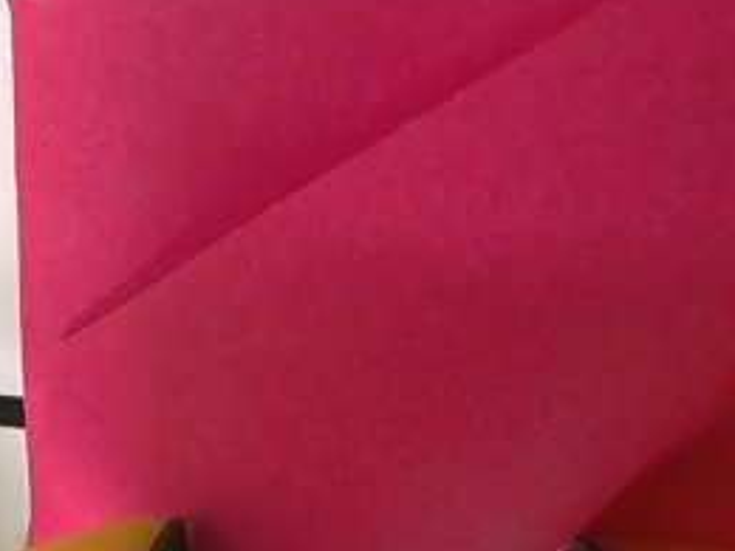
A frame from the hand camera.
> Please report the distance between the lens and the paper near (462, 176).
2.9 in.
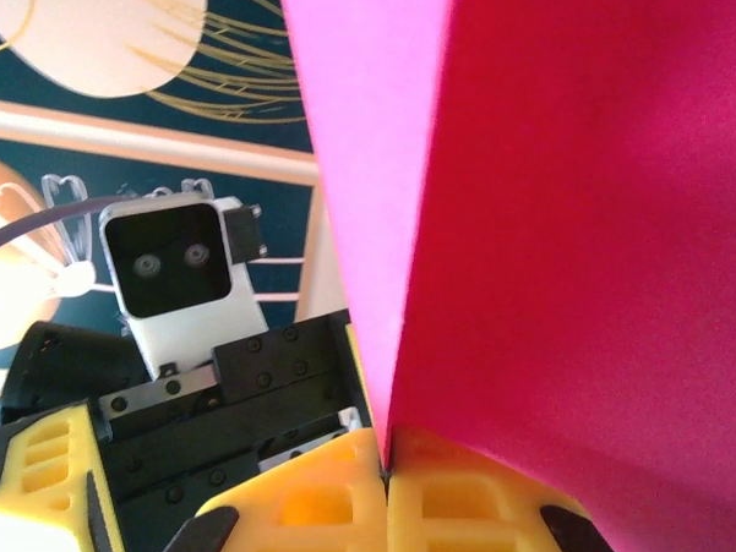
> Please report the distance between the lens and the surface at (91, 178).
24.5 in.
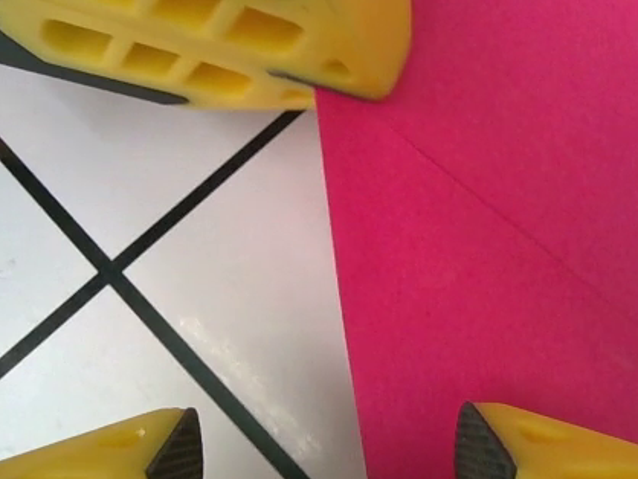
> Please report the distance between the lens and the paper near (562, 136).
5.3 in.
